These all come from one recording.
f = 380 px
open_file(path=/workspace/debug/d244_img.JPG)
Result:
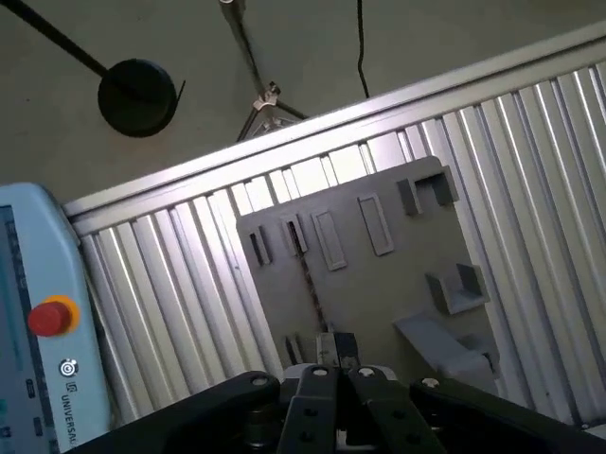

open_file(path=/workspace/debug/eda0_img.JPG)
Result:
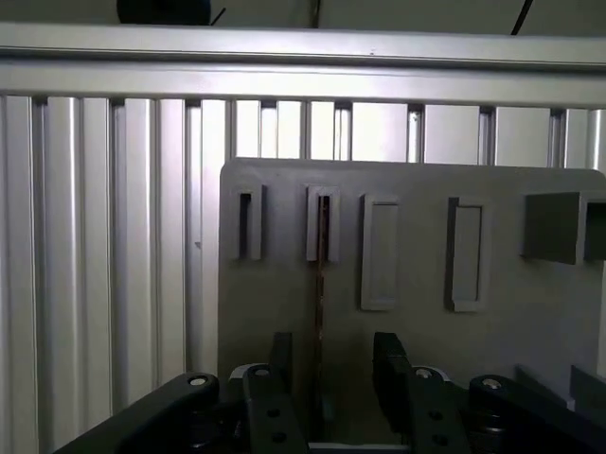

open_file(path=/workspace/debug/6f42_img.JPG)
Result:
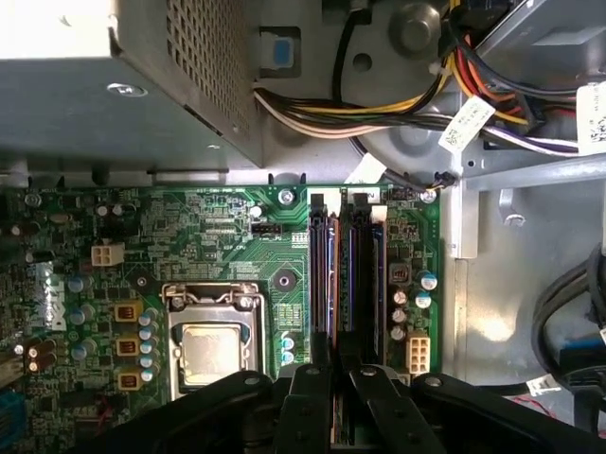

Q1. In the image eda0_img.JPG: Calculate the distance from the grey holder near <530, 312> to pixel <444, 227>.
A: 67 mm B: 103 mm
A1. A

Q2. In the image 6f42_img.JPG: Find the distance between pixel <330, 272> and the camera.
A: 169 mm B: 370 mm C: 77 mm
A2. A

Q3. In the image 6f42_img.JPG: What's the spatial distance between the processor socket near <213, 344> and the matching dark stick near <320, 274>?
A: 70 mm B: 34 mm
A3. A

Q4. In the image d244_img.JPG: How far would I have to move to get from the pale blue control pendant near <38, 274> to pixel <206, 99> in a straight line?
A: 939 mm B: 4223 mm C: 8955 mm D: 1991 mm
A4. A

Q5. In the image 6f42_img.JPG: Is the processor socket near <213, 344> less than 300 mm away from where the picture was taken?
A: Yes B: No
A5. A

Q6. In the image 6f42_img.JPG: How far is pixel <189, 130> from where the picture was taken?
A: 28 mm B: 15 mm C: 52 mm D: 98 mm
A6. D

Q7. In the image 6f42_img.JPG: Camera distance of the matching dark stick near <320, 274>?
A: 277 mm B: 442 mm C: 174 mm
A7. C

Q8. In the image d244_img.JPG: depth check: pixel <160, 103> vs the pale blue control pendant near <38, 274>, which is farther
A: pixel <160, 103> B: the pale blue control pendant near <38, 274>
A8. A

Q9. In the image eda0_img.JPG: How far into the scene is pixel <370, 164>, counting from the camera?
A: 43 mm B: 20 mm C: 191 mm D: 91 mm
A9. C

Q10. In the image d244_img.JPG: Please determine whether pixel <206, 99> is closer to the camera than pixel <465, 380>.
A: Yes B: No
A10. B

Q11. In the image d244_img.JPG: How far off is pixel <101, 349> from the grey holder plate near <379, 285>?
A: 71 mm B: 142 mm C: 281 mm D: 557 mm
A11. C

